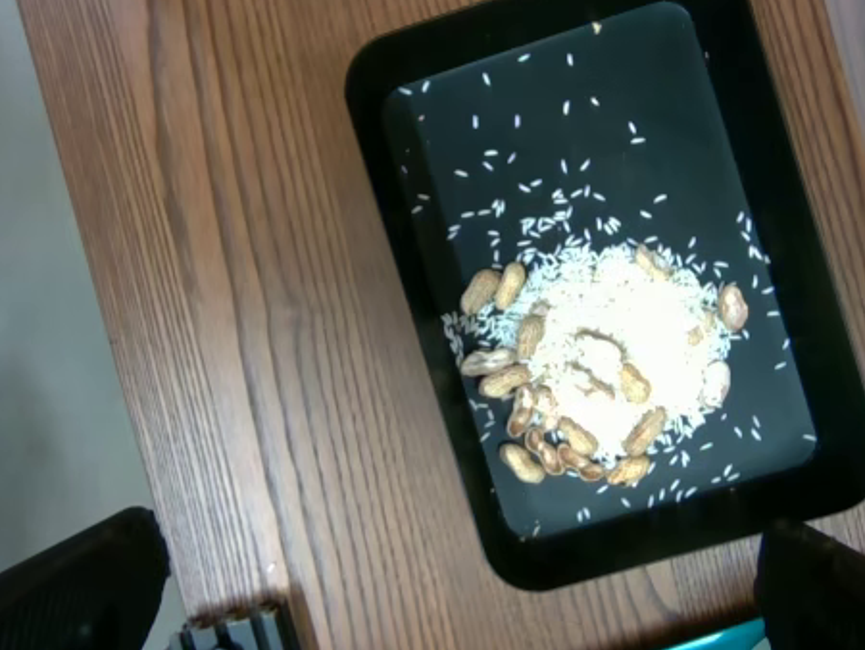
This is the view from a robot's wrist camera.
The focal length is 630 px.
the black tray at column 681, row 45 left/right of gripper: Right
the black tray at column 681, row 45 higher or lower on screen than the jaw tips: Higher
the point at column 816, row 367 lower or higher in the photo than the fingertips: Higher
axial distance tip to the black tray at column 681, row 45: 28 centimeters
